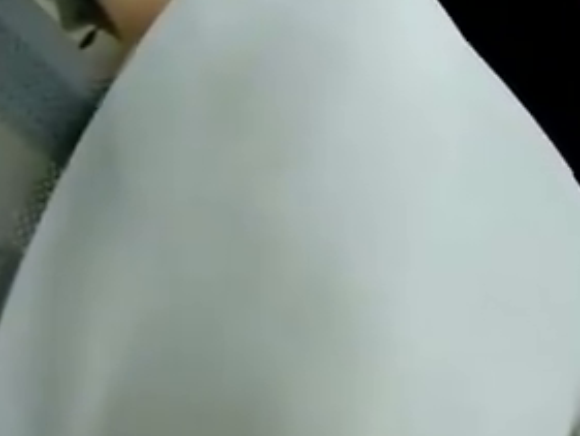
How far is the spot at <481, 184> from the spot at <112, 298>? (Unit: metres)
0.141
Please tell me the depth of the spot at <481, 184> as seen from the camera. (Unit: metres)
0.161
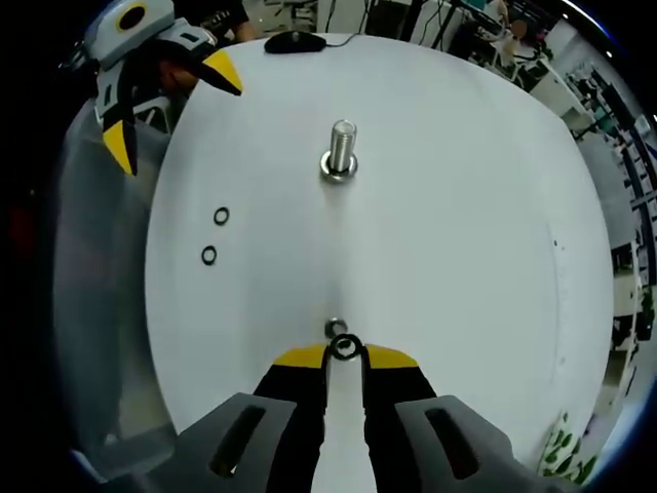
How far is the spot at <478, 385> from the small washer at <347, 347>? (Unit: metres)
0.187
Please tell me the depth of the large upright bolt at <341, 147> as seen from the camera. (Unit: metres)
0.158
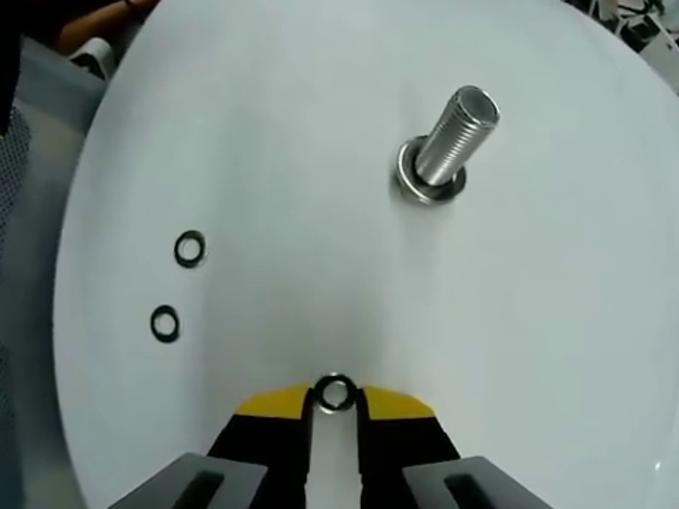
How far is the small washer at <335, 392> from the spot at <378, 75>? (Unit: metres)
0.180
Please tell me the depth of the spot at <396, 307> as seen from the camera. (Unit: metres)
0.137
